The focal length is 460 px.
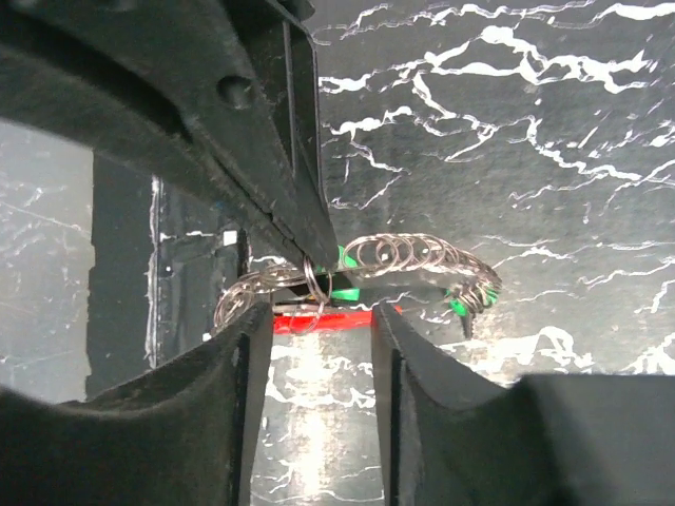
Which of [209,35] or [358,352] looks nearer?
[209,35]

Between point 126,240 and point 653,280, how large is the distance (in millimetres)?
369

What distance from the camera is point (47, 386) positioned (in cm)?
34.4

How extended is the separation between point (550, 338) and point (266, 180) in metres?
0.242

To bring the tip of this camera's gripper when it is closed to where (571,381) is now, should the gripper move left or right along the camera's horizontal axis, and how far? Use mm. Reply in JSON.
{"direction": "right", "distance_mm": 23}

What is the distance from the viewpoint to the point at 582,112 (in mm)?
308

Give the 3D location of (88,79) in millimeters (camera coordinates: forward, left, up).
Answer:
(88, 48, 33)

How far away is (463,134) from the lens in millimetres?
319

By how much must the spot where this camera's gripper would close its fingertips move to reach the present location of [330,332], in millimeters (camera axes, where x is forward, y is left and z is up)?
(167, -1, -36)

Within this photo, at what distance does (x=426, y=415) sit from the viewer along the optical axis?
0.184 feet

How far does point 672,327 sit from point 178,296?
0.333m

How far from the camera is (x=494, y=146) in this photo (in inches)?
12.39

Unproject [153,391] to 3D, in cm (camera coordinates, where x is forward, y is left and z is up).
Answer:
(7.5, 3.0, -2.3)

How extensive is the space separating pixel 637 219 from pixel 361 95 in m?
0.206

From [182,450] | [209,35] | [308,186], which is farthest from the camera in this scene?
[308,186]

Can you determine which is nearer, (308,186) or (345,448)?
(308,186)

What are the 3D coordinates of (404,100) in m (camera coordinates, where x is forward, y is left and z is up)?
(0.329, -0.048, 0.110)

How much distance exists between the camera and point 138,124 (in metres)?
0.103

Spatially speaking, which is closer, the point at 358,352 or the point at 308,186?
the point at 308,186

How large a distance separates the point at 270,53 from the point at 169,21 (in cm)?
5.6

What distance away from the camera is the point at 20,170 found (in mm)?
374

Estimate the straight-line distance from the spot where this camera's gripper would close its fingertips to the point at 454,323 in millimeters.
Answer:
177

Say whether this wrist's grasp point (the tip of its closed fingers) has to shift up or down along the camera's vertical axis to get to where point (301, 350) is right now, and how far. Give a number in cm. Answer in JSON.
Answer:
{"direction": "down", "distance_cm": 4.9}

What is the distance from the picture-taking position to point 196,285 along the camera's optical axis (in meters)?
0.338

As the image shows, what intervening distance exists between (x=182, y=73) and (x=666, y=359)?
31.9 centimetres

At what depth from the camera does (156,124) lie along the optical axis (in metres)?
0.105

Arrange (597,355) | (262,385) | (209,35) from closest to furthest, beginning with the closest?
(209,35) → (262,385) → (597,355)
